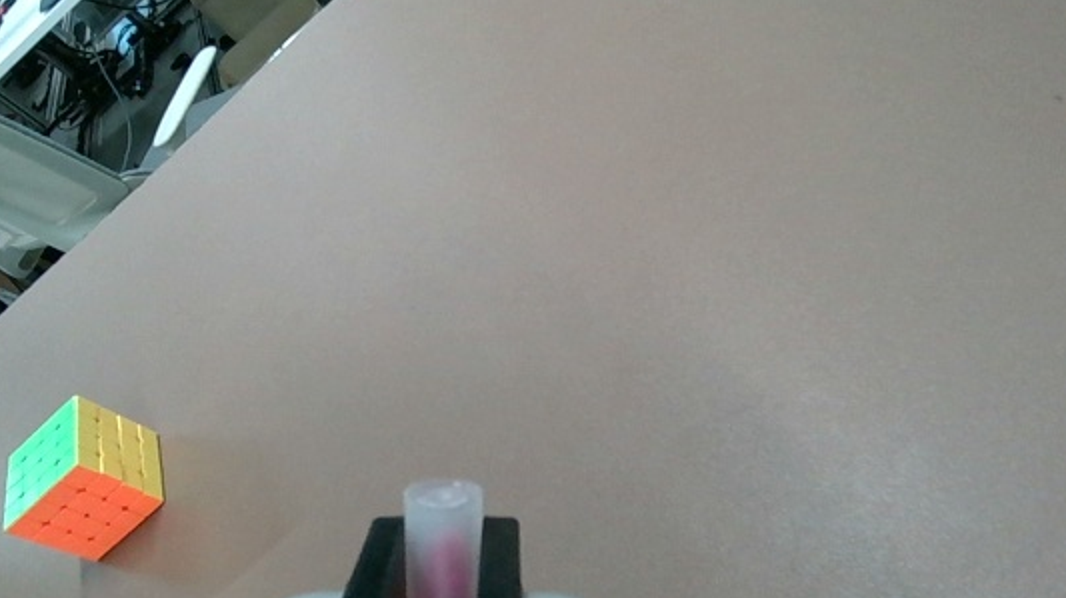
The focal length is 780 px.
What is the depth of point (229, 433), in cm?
45.7
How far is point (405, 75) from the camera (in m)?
0.56
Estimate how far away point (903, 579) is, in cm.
23.3
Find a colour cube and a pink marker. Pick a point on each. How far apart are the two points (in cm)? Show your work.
Colour cube: at (85, 477), depth ≈ 42.6 cm
Pink marker: at (441, 507), depth ≈ 14.5 cm
Offset in the image plane ≈ 22.3 cm
Depth offset = 42.6 - 14.5 = 28.1 cm
Distance = sqrt(offset in the image plane^2 + depth offset^2) = sqrt(22.3^2 + 28.1^2) = 35.9 cm
